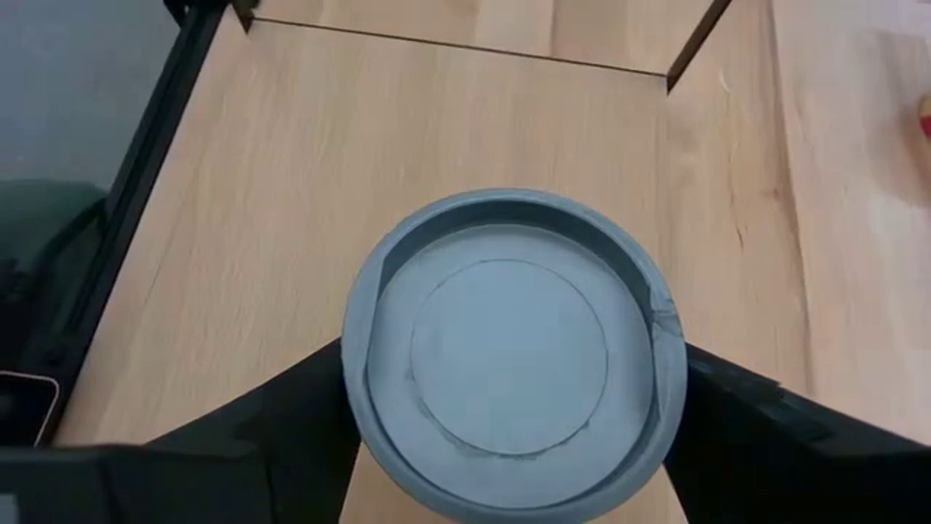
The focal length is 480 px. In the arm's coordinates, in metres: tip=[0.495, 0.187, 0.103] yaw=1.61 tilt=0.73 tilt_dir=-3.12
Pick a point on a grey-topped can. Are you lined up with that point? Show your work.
Grey-topped can: at (512, 350)
Spot straight below the gripper: (508, 346)
Offset right in the image ≈ 0.000 m
Offset up in the image ≈ -0.003 m
Image right, in the arm's axes = (cos(yaw), sin(yaw)) = (cos(1.61), sin(1.61)) = (-0.039, 0.999)
Image up, in the arm's axes = (-sin(yaw), cos(yaw)) = (-0.999, -0.039)
Move = offset right × image right + offset up × image up = 0.000 × (-0.039, 0.999) + (-0.003) × (-0.999, -0.039) = (0.003, 0.000) m
New position = tip + move = (0.495, 0.187) + (0.003, 0.000) = (0.498, 0.187) m
Distance to move = √(0.003² + 0.000²) = 0.003 m
Lined up (within 0.02 m)? 0.003 < 0.02, so yes
